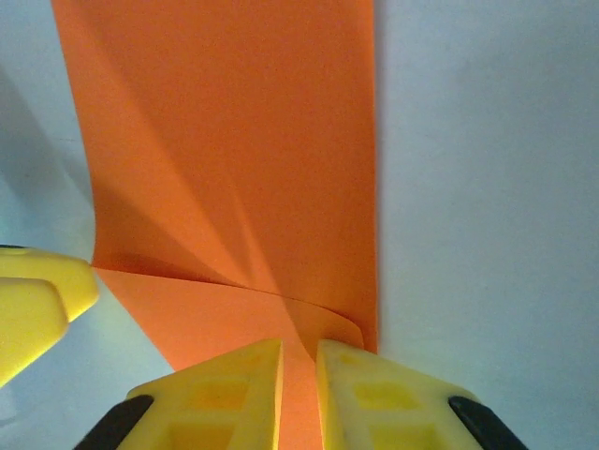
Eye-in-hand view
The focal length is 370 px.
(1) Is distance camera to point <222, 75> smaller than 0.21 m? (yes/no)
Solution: Yes
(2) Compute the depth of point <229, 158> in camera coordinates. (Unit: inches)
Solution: 3.6 in
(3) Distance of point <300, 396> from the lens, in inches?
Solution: 4.0 in
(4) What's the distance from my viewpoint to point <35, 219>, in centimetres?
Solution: 15.3 cm
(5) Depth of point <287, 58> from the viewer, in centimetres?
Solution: 7.7 cm
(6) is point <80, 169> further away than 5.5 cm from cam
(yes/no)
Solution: Yes
